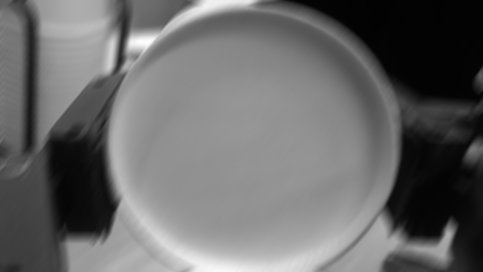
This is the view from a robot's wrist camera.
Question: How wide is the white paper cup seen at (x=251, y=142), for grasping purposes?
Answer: The width of the white paper cup seen at (x=251, y=142) is 0.061 meters.

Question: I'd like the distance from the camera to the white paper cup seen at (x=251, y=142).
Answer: The camera sees the white paper cup seen at (x=251, y=142) at a depth of 0.079 meters.

